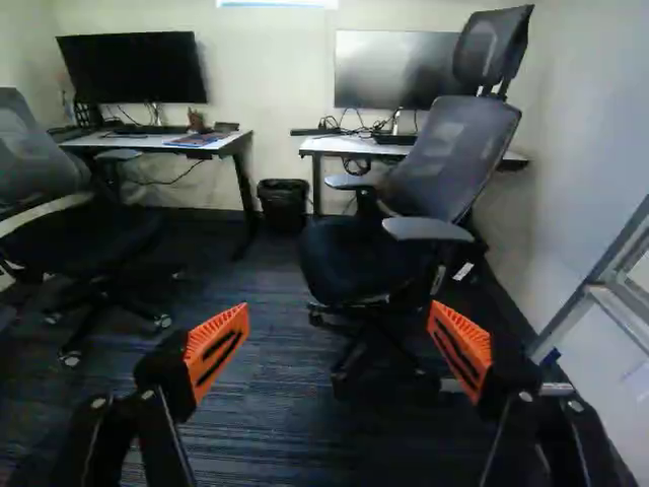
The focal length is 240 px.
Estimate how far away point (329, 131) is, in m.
1.631
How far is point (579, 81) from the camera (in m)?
0.994
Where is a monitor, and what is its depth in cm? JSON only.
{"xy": [401, 69], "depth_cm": 138.6}
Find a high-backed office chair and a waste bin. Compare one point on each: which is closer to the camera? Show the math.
High-backed office chair: at (452, 152), depth ~ 77.5 cm
Waste bin: at (284, 204), depth ~ 180.5 cm
Compare the depths: 77.5 < 180.5
Closer to the camera: high-backed office chair
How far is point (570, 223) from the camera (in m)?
1.041
